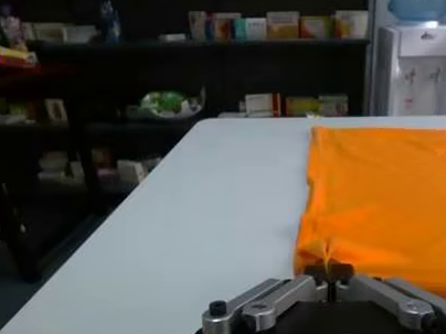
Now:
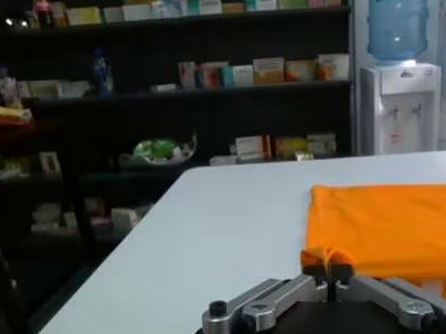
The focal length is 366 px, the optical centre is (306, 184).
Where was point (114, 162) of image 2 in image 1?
[121, 113]
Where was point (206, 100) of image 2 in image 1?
[217, 54]
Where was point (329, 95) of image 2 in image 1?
[344, 55]
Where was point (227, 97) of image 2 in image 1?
[239, 51]
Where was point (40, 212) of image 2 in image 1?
[46, 160]
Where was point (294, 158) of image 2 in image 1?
[304, 116]
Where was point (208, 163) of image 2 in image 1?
[217, 117]
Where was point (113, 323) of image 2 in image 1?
[130, 267]
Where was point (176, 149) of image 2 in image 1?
[184, 103]
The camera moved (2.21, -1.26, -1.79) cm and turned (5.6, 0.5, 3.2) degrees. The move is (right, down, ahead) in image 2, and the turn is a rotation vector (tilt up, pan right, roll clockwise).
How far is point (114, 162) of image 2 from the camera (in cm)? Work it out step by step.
Same point in image 1: (121, 113)
Lens distortion: small
Without the rotation = (121, 113) rotated by (-5.6, -0.5, -3.2) degrees = (117, 160)
Shift in x = 117 - 114 = 3 px, too small to triangulate
Depth ≈ 186.5 cm
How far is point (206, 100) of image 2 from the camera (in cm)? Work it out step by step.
Same point in image 1: (217, 54)
Lens distortion: small
Without the rotation = (217, 54) rotated by (-5.6, -0.5, -3.2) degrees = (210, 98)
Shift in x = 210 - 206 = 4 px, too small to triangulate
Depth ≈ 189.5 cm
